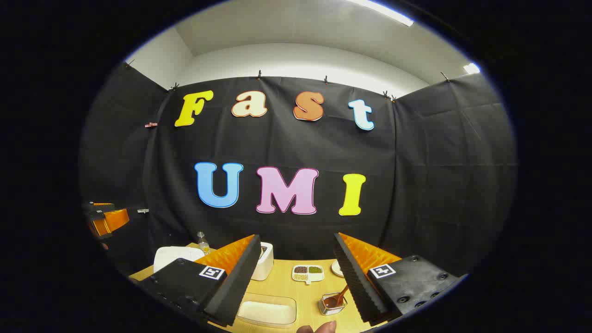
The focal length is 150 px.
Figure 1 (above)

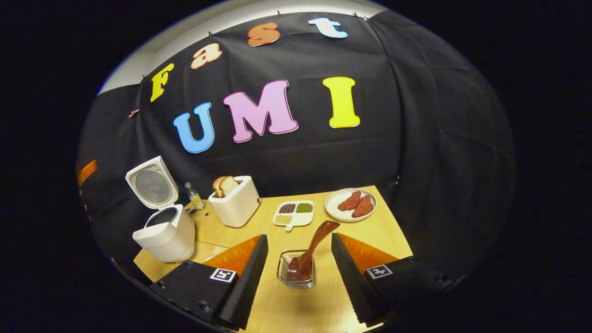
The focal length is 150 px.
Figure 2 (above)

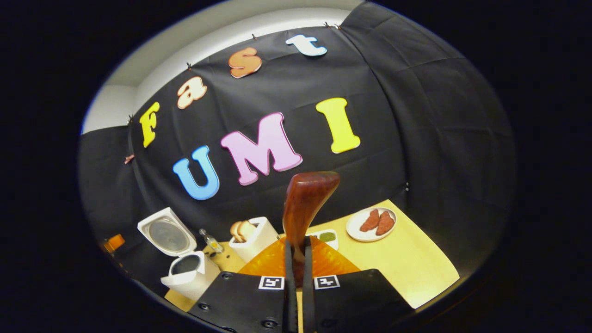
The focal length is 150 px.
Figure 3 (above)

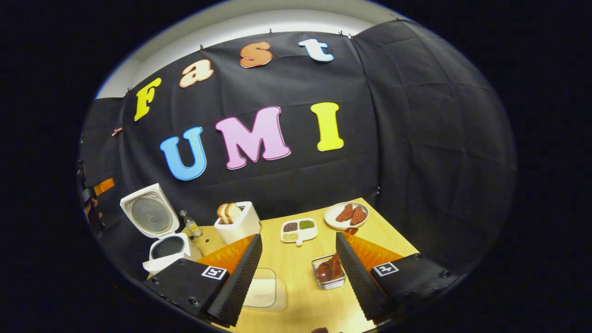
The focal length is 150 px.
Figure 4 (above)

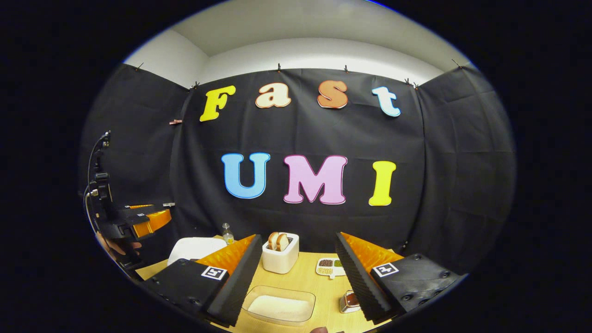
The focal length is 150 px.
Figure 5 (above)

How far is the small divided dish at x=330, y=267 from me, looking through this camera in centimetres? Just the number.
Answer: 55.1
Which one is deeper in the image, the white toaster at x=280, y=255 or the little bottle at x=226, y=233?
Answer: little bottle
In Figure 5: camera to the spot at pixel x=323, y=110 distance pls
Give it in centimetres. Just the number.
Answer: 85.6
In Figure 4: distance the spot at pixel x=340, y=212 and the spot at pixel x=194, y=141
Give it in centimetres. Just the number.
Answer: 89.5
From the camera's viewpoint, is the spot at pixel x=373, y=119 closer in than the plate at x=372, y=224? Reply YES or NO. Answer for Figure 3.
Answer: NO
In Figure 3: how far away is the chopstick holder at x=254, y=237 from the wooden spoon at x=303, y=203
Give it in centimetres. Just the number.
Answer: 49.0
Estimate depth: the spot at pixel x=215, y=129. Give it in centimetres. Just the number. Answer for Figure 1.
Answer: 84.0
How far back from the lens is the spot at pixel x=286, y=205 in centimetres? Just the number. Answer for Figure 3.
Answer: 10.2
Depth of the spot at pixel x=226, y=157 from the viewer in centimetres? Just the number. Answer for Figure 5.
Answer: 89.0
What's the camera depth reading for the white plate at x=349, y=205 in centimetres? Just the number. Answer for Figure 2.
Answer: 52.3
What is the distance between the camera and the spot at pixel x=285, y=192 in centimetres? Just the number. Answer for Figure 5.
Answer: 86.9
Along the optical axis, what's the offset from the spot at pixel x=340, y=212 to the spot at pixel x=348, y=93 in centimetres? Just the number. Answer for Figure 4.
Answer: 11.3
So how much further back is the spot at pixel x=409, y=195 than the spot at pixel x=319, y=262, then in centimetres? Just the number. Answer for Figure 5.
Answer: 16.8
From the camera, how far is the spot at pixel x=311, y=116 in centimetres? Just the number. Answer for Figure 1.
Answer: 91.7
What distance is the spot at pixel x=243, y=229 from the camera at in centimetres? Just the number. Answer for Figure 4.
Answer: 51.6
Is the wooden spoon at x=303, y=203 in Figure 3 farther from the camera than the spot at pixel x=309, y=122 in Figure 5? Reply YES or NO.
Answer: NO
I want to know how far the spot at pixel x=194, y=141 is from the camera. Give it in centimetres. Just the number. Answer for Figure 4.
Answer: 69.4
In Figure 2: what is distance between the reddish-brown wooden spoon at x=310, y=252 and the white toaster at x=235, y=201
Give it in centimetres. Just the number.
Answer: 37.7
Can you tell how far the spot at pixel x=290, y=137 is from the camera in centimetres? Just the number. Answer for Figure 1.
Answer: 88.4
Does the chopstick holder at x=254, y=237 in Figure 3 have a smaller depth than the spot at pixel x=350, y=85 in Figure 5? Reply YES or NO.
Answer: YES
